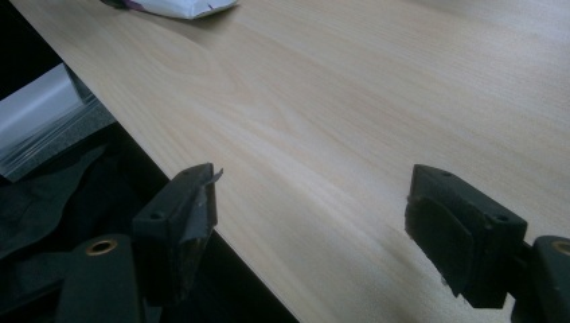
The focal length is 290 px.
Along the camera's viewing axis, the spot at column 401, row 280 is 11.4 centimeters out.
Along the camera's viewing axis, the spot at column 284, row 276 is 12.3 centimeters out.
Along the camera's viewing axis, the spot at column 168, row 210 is 6.7 centimeters out.
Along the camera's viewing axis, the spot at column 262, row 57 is 19.1 centimeters out.
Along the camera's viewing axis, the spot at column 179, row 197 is 7.3 centimeters out.
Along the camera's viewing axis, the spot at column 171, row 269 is 6.5 centimeters out.
